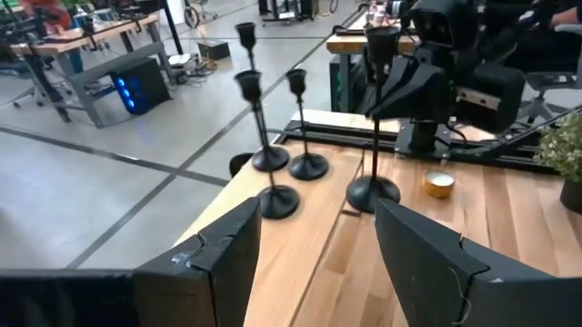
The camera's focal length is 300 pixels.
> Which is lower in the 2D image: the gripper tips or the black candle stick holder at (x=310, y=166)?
the gripper tips
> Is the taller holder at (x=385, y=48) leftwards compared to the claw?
no
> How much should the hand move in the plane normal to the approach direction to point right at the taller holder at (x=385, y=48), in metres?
right: 0.076m, up: 0.065m
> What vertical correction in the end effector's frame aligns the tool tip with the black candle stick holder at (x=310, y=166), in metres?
down: 0.115m
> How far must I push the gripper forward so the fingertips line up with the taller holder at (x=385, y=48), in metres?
0.203m
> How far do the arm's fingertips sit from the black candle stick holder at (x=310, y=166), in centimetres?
38.9cm
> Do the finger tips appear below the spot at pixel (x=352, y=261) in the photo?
no
